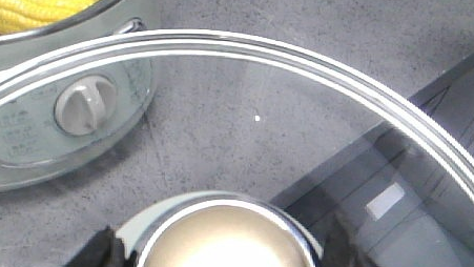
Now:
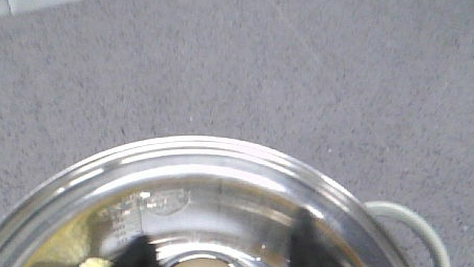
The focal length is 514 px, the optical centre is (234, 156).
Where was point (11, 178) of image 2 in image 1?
out of view
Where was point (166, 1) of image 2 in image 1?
out of view
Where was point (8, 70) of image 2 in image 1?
out of view
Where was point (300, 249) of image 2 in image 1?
on the gripper
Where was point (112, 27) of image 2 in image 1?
out of view
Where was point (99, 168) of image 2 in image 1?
out of view
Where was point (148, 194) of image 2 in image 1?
out of view
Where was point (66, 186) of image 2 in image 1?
out of view
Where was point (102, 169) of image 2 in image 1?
out of view
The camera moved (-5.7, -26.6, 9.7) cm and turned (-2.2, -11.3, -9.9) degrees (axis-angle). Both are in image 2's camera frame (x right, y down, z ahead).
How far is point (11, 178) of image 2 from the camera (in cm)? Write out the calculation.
In image 1: out of view, so can't triangulate
Estimated depth ≈ 44.0 cm
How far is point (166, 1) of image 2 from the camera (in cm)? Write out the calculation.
In image 1: out of view, so can't triangulate
Estimated depth ≈ 59.2 cm
